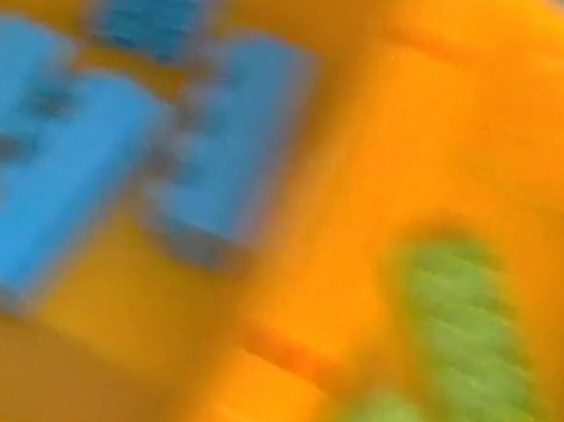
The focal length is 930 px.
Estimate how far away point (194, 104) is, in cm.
25.7
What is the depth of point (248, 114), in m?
0.253
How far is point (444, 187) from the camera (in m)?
0.312
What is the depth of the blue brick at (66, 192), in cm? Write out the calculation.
Physical span ≈ 2.3 cm
Opposite edges: (25, 154), (94, 219)
Span in pixels = √((94 − 25)² + (219 − 154)²) = 95 px
Depth = focal length × physical span / span in pixels = 930 × 2.3 / 95 = 22.5 cm
